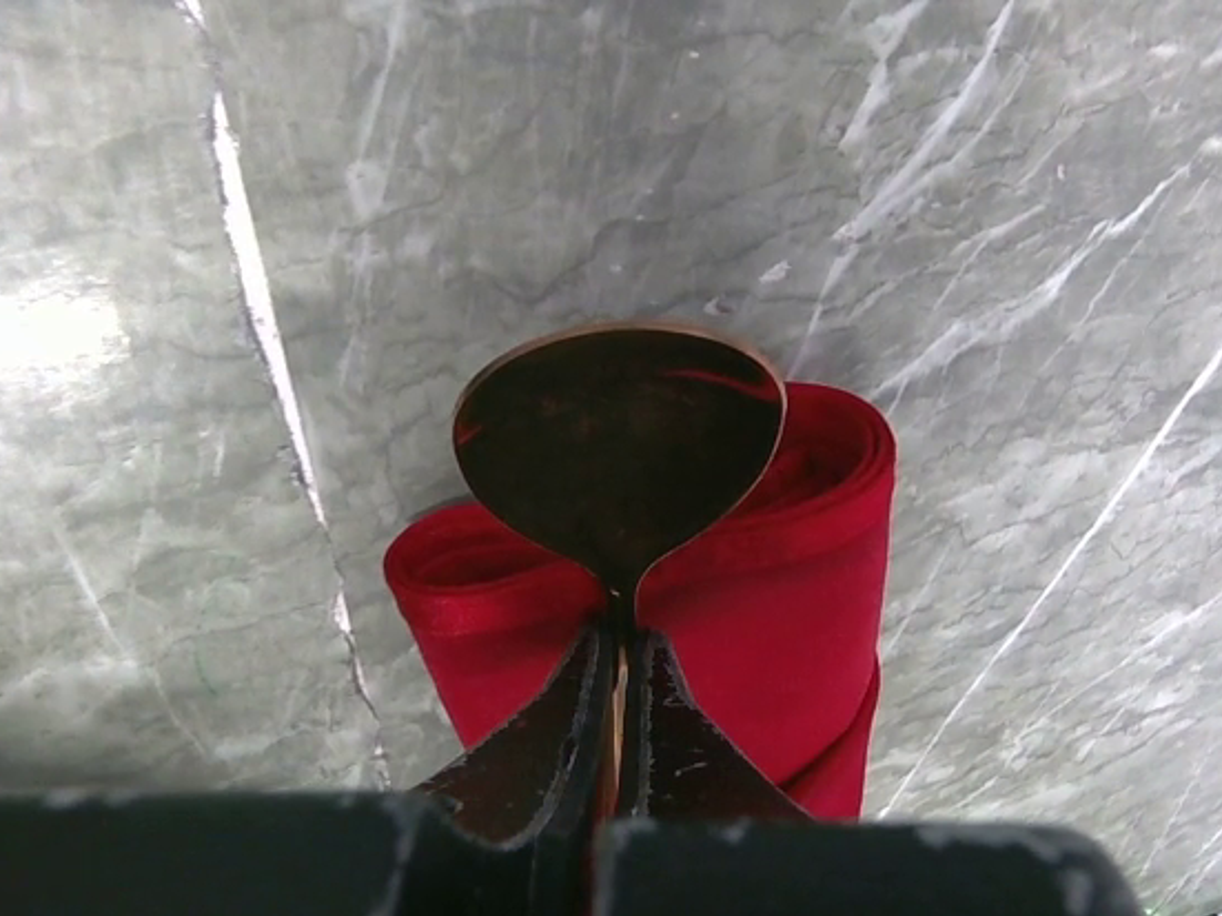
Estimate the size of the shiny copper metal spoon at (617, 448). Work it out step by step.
Actual size ≈ 4.1 cm
Opposite edges: (525, 536), (730, 342)
Apparent size = √((730 - 525)² + (536 - 342)²) = 282 px
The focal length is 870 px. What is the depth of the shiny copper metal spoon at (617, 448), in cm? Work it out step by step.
Depth = focal length · actual size / apparent size = 870 · 4.1 / 282 = 12.6 cm
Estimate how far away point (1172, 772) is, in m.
0.324
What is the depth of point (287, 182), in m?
0.112
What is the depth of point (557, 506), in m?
0.128
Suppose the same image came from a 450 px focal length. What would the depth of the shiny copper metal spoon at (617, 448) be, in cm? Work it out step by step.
Depth = focal length · actual size / apparent size = 450 · 4.1 / 282 = 6.5 cm
